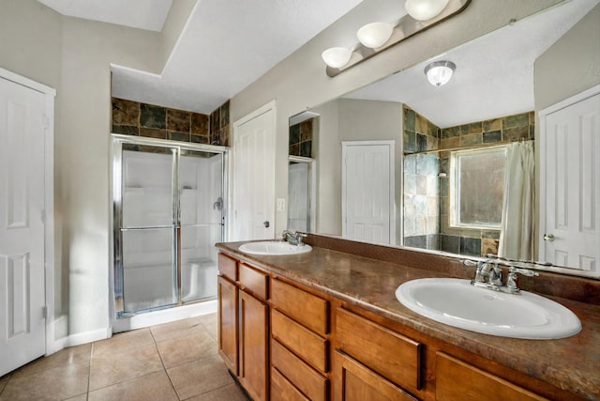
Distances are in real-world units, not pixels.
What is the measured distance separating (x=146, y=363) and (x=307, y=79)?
7.86 ft

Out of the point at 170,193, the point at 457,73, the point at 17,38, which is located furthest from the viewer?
the point at 170,193

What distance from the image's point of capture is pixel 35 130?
6.88 ft

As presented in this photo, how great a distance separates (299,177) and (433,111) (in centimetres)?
104

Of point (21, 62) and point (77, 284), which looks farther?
point (77, 284)

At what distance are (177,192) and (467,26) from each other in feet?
9.13

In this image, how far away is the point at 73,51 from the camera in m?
2.38

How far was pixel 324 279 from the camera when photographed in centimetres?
112

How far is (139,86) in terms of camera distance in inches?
117

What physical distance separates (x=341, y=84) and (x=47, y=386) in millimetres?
2685

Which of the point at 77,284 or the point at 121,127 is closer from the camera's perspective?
the point at 77,284

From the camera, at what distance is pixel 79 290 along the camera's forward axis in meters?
2.39

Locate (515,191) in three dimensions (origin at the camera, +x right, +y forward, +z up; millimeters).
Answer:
(814, 1084, 35)

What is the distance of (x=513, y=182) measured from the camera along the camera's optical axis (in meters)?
1.09

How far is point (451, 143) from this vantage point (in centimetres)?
128

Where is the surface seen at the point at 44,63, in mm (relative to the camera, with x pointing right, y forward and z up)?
(-1953, 2189, 1046)

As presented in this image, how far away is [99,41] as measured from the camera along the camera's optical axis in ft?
8.16

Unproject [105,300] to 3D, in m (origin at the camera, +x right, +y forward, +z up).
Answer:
(-1.69, 2.49, -0.87)

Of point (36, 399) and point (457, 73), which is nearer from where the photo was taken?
point (457, 73)

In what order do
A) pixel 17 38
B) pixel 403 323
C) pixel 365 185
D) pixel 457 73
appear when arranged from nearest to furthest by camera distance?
pixel 403 323, pixel 457 73, pixel 365 185, pixel 17 38

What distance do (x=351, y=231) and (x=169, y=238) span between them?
2.18 m

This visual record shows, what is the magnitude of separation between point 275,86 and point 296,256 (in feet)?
5.16

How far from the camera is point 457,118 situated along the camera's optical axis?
49.8 inches
